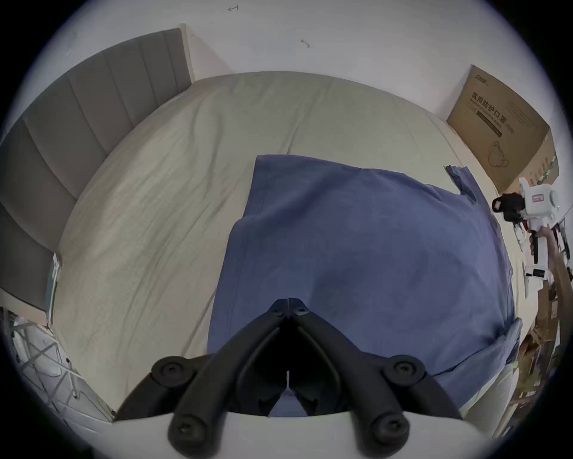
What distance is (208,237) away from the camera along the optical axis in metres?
0.174

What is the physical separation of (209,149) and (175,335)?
27.1 cm

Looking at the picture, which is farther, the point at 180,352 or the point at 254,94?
the point at 254,94

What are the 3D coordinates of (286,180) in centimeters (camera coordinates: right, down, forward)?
(-0.1, -6.1, 20.0)

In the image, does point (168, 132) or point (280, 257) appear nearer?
point (280, 257)

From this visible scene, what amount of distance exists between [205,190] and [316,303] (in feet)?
0.625

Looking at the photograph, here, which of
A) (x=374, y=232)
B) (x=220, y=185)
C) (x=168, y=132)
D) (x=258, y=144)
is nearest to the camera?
(x=374, y=232)

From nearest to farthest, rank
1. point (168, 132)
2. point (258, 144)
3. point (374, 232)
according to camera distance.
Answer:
point (374, 232)
point (258, 144)
point (168, 132)

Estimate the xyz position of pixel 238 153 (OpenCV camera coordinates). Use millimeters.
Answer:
(-75, -120, 242)

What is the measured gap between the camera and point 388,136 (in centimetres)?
30.2

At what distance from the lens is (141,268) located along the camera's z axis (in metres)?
0.151

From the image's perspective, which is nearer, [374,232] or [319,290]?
[319,290]

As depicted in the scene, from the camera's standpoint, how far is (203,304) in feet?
0.463

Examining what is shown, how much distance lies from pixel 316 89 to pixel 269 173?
1.506 feet

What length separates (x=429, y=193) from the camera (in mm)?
212

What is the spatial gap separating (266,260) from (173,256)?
106 millimetres

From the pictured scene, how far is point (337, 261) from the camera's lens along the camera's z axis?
0.535 feet

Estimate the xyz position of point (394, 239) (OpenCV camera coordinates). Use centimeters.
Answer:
(12.7, 1.1, 17.5)

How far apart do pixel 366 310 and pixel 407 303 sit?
54 mm

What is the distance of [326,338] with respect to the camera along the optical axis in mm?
64

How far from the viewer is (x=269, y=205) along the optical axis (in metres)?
0.185

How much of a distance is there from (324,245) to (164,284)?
6.91 inches

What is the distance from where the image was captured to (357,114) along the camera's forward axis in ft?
1.131
